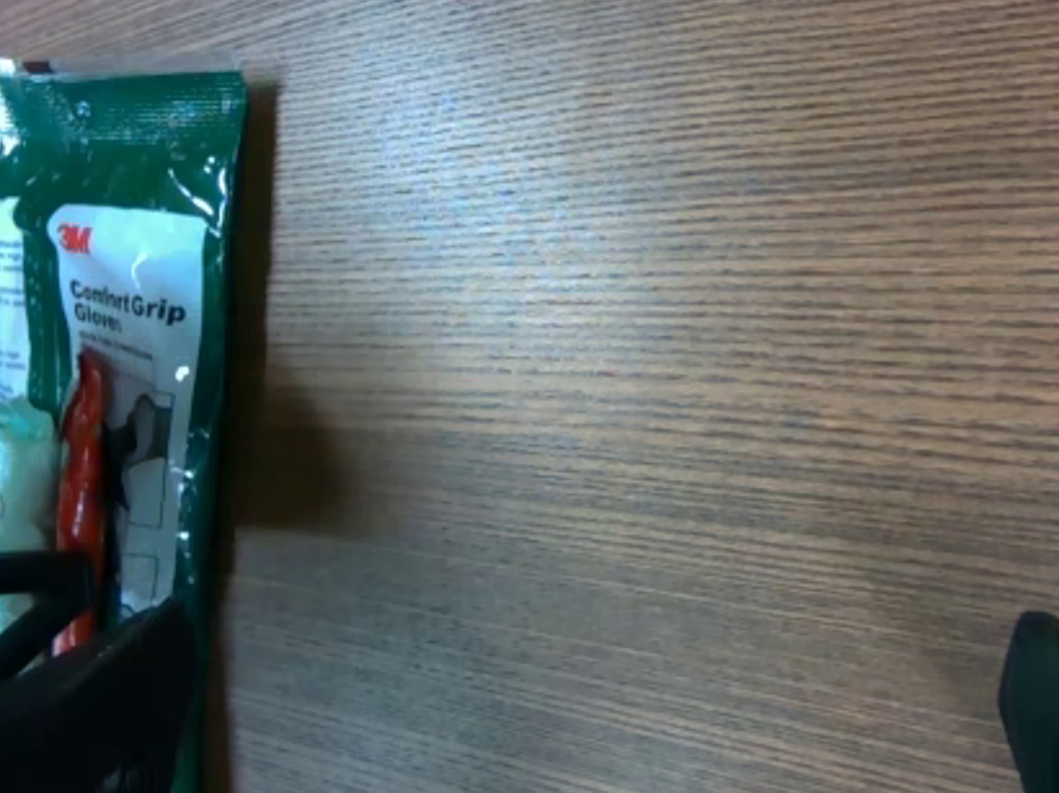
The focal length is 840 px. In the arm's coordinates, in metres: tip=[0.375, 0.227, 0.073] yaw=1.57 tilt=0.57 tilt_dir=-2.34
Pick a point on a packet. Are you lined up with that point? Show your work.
Packet: at (94, 148)
Going straight down, the gripper lands at: (771, 499)
Offset right in the image ≈ -0.193 m
Offset up in the image ≈ 0.084 m
Image right, in the arm's axes = (cos(yaw), sin(yaw)) = (cos(1.57), sin(1.57)) = (0.001, 1.000)
Image up, in the arm's axes = (-sin(yaw), cos(yaw)) = (-1.000, 0.001)
Move = offset right · image right + offset up · image up = -0.193 · (0.001, 1.000) + 0.084 · (-1.000, 0.001) = (-0.084, -0.193) m
Goal = tip + move = (0.375, 0.227) + (-0.084, -0.193) = (0.291, 0.034) m
Length of the move = √((-0.084)² + (-0.193)²) = 0.210 m
Lined up (within 0.02 m)? 0.210 ≥ 0.02, so no
